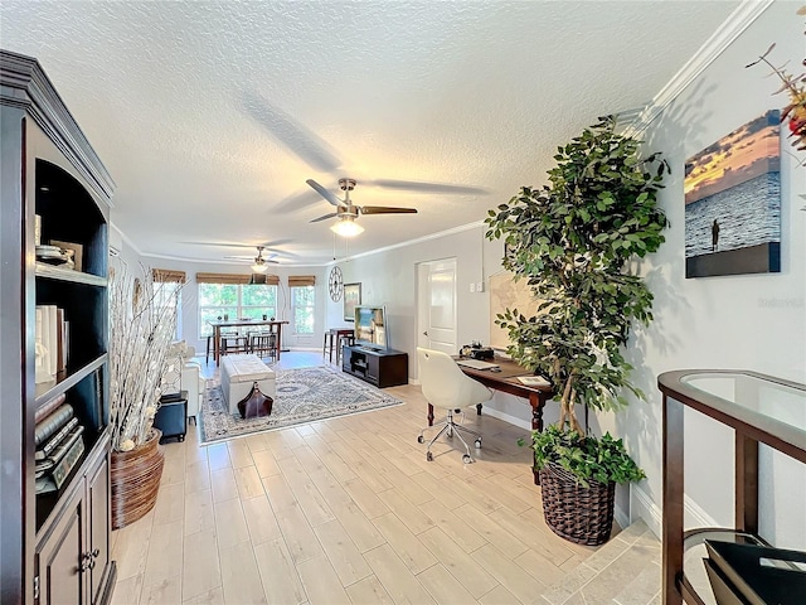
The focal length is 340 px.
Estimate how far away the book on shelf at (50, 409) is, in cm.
128.6
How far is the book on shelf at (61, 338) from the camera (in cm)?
129.9
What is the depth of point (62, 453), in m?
1.19
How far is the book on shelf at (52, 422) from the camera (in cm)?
126.3
